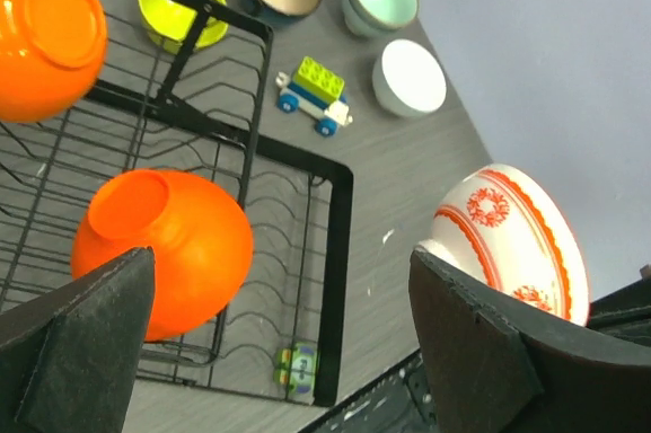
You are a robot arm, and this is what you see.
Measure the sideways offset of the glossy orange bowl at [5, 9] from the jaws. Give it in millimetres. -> 154 millimetres left.
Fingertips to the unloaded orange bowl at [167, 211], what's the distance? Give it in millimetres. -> 130 millimetres.
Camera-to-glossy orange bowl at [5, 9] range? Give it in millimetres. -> 267 millimetres.
